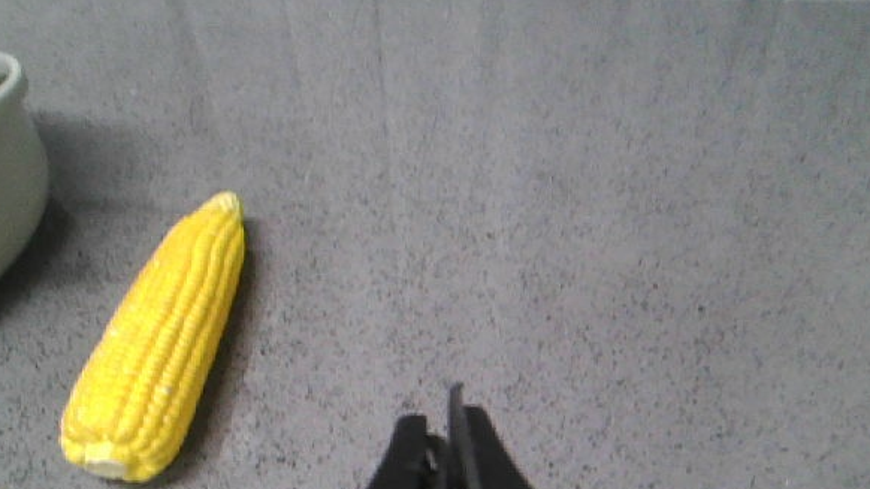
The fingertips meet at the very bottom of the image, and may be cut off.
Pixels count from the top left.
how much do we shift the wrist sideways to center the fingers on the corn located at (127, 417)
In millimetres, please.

128 to the left

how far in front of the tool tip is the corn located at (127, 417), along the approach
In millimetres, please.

163

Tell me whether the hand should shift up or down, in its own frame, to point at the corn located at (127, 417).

down

